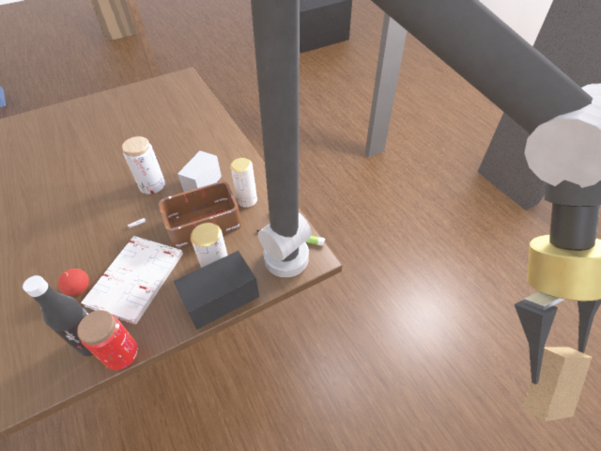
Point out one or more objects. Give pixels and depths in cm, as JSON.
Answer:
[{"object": "jar", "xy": [107, 339], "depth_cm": 70.3}, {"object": "can", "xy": [208, 243], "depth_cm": 83.1}]

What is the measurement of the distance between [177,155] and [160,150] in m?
0.06

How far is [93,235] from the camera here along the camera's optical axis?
1007mm

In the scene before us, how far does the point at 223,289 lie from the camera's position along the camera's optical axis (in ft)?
2.65

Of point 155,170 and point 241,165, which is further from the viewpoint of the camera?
point 155,170

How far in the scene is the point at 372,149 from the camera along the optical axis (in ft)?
7.52

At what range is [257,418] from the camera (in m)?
1.42

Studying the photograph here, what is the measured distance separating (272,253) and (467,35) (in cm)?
58.7

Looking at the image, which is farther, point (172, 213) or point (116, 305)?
point (172, 213)

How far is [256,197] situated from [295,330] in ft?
2.50

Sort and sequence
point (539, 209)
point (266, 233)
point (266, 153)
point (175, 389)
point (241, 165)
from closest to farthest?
point (266, 153) < point (266, 233) < point (241, 165) < point (175, 389) < point (539, 209)

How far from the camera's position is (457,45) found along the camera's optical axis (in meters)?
0.40

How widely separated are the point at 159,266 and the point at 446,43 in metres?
0.76

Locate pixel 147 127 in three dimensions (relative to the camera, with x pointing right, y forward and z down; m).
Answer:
(-0.502, 1.299, -0.323)

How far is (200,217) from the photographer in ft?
3.40

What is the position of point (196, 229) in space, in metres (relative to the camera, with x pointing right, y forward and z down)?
(-0.225, 0.856, 0.009)

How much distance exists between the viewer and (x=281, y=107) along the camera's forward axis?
0.59 meters

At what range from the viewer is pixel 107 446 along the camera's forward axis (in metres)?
1.37
